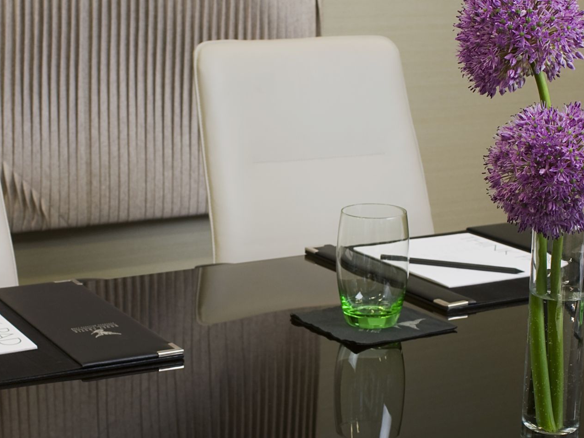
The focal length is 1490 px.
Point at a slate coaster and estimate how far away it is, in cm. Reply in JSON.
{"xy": [370, 336], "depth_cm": 143.4}
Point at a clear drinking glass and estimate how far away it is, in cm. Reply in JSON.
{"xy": [373, 264], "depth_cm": 143.4}
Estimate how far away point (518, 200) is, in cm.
110.1
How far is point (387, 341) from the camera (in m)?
1.419
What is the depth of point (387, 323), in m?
1.463
